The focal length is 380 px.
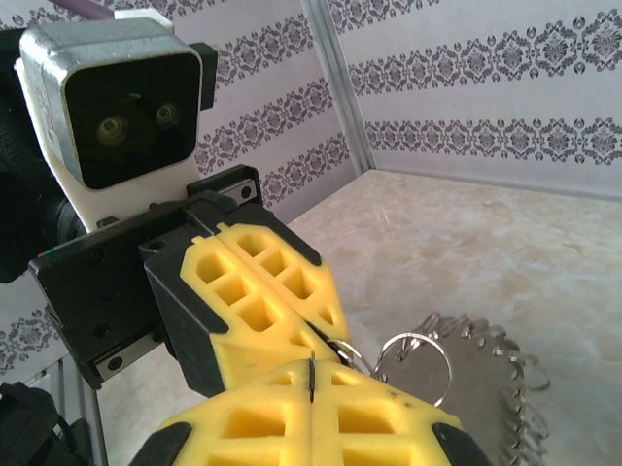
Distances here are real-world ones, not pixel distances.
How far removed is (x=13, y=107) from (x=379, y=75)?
29.12 inches

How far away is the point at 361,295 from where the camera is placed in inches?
21.63

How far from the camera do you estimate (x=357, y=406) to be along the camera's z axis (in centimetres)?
7.1

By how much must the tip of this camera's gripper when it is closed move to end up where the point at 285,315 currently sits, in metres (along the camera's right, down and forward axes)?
(-0.009, -0.011, 0.025)

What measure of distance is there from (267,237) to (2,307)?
0.702 meters

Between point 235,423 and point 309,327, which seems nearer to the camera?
point 235,423

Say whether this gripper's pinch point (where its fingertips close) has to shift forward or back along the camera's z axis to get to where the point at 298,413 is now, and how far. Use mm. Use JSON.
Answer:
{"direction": "back", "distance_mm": 26}

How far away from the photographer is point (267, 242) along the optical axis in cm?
14.0

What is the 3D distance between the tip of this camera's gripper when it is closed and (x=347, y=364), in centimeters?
2.4

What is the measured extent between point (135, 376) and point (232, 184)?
513mm

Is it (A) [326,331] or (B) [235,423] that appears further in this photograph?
(A) [326,331]

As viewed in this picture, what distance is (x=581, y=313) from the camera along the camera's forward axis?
0.400 meters

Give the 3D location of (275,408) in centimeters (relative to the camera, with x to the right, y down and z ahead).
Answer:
(-0.7, 3.2, 7.1)

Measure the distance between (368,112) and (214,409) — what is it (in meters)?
0.882

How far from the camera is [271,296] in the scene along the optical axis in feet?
0.402

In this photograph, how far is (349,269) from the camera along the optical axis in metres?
0.616

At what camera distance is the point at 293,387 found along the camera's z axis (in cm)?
7.7

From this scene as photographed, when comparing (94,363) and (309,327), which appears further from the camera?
(94,363)

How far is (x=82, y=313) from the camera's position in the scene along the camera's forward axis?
13.1cm

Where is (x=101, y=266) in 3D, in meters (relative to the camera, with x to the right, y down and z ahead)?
(-0.072, 0.010, 0.131)

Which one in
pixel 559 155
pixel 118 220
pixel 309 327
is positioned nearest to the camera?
pixel 309 327

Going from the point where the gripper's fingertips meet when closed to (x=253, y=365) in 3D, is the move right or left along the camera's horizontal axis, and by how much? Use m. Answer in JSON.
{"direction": "left", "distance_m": 0.018}

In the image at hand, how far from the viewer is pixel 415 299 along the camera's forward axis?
0.505 meters

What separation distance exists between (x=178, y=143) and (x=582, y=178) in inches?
25.29

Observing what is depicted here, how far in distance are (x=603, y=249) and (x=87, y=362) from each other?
546 millimetres

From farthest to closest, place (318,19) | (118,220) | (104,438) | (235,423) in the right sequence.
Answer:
(318,19)
(104,438)
(118,220)
(235,423)

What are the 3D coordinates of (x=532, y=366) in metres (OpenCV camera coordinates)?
(0.216, 0.127, 0.371)
